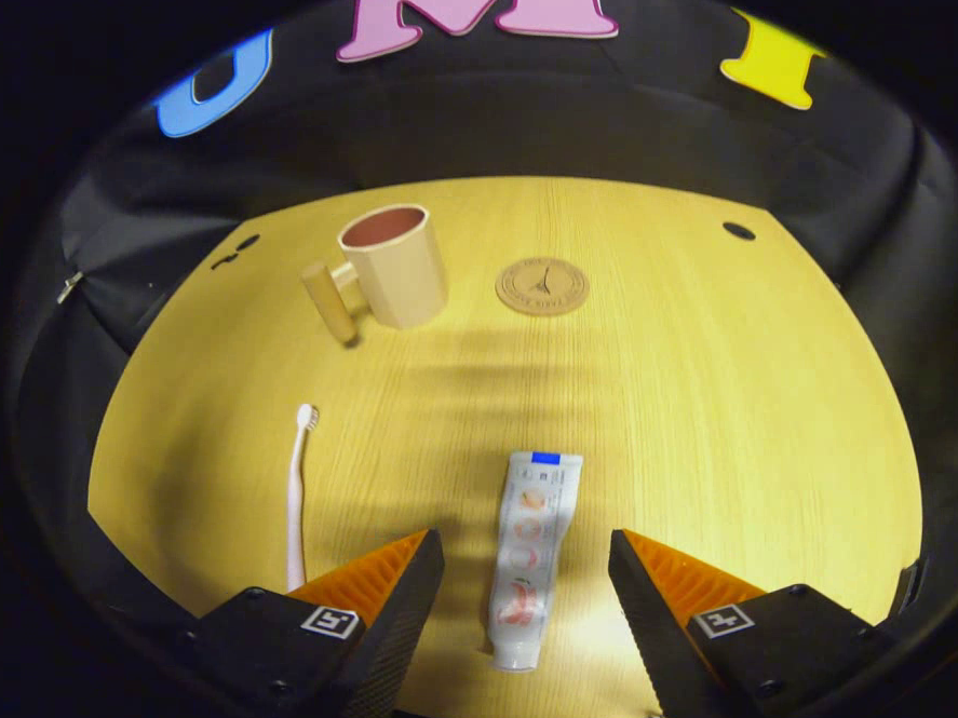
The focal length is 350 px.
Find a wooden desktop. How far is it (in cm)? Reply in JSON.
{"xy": [716, 400], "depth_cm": 26.6}
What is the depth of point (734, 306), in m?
0.328
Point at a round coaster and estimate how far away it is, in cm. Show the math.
Pixel: (542, 286)
Opposite edges: (496, 286), (589, 286)
Size in the image = 589 - 496 = 93 px
True size: about 9.6 cm
Depth = focal length * true size / size in the image = 350 * 9.6 / 93 = 36.1 cm
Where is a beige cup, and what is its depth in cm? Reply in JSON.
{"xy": [392, 265], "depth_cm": 25.3}
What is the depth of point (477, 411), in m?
0.267
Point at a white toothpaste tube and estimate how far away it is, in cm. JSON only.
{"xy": [527, 556], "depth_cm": 18.3}
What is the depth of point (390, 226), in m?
0.273
